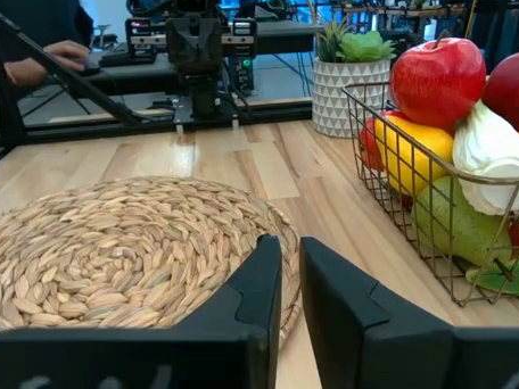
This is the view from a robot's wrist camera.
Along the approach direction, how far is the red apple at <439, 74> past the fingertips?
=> 243 millimeters.
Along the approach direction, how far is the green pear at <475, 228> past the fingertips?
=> 160 millimeters.
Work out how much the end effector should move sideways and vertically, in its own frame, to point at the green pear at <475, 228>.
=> 157 millimeters right, 76 millimeters down.
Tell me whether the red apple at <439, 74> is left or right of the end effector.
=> Right.
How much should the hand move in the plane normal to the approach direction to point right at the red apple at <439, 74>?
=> 148 millimeters right, 34 millimeters up.
